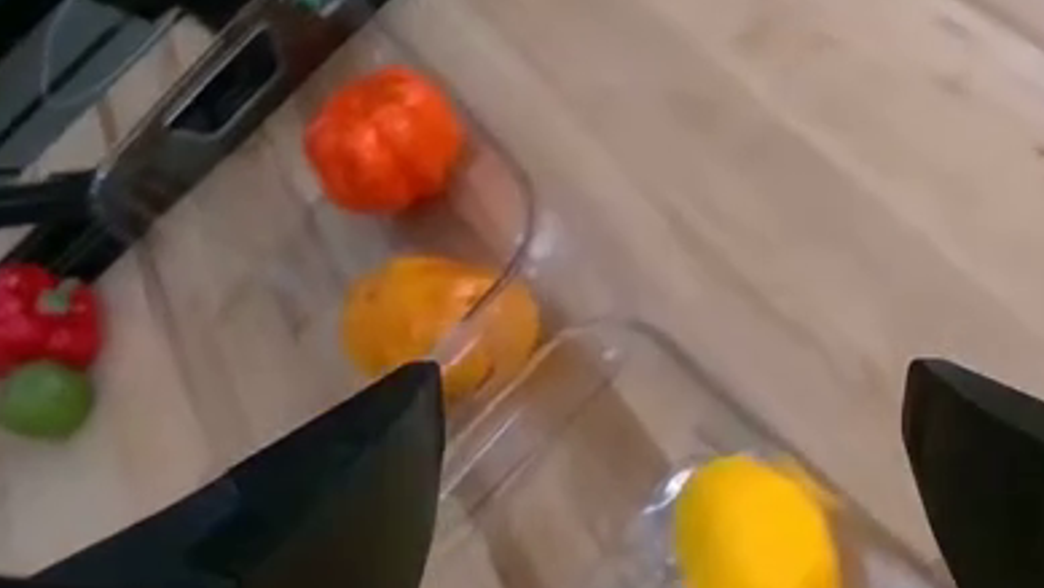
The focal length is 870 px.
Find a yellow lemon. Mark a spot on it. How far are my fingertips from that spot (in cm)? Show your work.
Where the fingertips would meet: at (690, 400), depth ≈ 10.9 cm
Yellow lemon: at (755, 541), depth ≈ 27.5 cm
Ahead = object depth - fingertip depth = 27.5 - 10.9 = 16.6 cm
Right of the fingertips ≈ 3.7 cm
Down from the fingertips ≈ 7.3 cm
Straight-line distance = sqrt(ahead^2 + right^2 + down^2) = sqrt(16.6^2 + 3.7^2 + 7.3^2) = 18.5 cm
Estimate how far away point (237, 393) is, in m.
0.486
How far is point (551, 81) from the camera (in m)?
0.477
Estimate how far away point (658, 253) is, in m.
0.397
